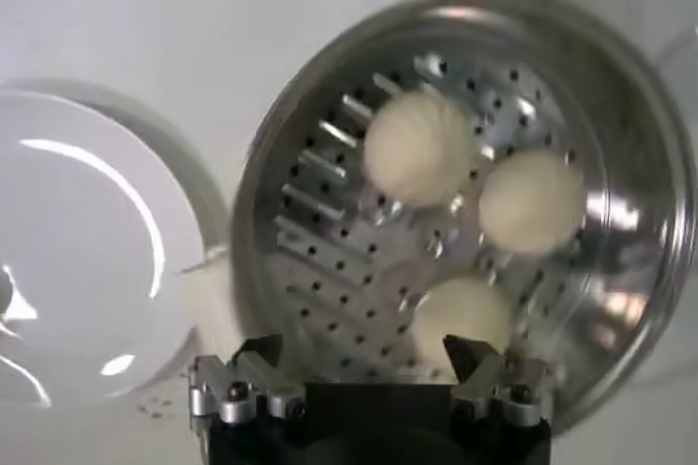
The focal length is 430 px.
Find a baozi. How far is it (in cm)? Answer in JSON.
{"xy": [420, 137], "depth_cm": 26.0}
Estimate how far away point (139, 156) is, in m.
0.410
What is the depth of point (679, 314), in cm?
56.3
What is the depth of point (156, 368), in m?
0.469
